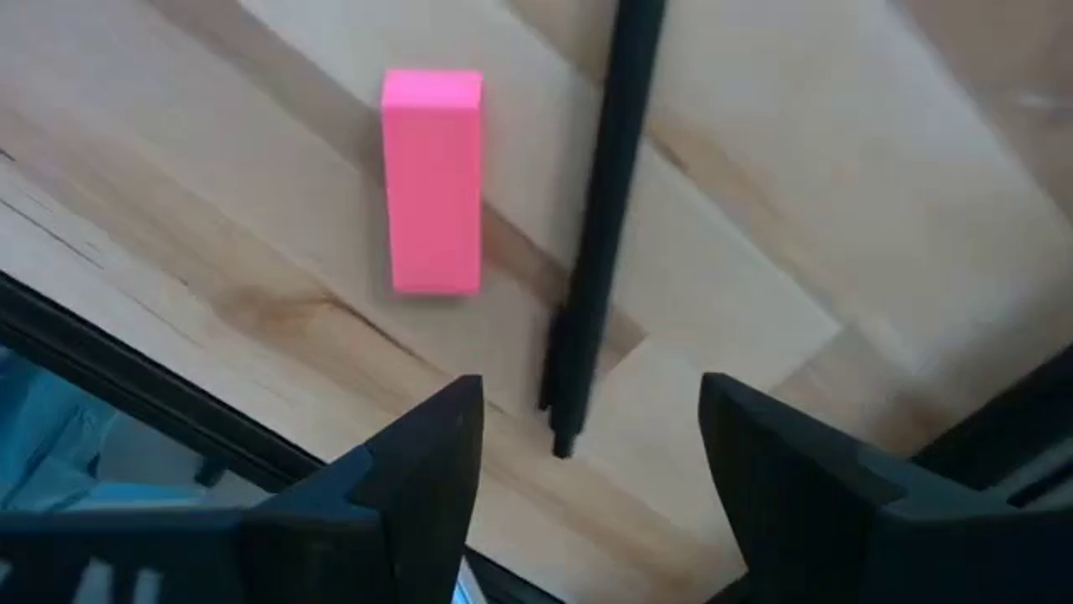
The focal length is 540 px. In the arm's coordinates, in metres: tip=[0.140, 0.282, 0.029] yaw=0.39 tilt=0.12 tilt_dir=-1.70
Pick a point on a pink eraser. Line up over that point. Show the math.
Pink eraser: at (433, 182)
Spot straight below the gripper: (595, 318)
Offset right in the image: about -0.039 m
Offset up in the image: about 0.034 m
Image right, in the arm's axes = (cos(yaw), sin(yaw)) = (cos(0.39), sin(0.39)) = (0.925, 0.380)
Image up, in the arm's axes = (-sin(yaw), cos(yaw)) = (-0.380, 0.925)
Move = offset right * image right + offset up * image up = -0.039 * (0.925, 0.380) + 0.034 * (-0.380, 0.925) = (-0.049, 0.017) m
Target = tip + move = (0.140, 0.282) + (-0.049, 0.017) = (0.091, 0.299) m
Length of the move = sqrt((-0.049)^2 + 0.017^2) = 0.052 m
Already lined up (within 0.02 m)? 0.052 >= 0.02, so no
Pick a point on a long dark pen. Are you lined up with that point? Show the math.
Long dark pen: at (597, 208)
Spot straight below the gripper: (595, 318)
Offset right in the image: about -0.002 m
Offset up in the image: about 0.028 m
Image right, in the arm's axes = (cos(yaw), sin(yaw)) = (cos(0.39), sin(0.39)) = (0.925, 0.380)
Image up, in the arm's axes = (-sin(yaw), cos(yaw)) = (-0.380, 0.925)
Move = offset right * image right + offset up * image up = -0.002 * (0.925, 0.380) + 0.028 * (-0.380, 0.925) = (-0.012, 0.025) m
Target = tip + move = (0.140, 0.282) + (-0.012, 0.025) = (0.128, 0.307) m
Length of the move = sqrt((-0.012)^2 + 0.025^2) = 0.028 m
Lined up (within 0.02 m)? 0.028 >= 0.02, so no
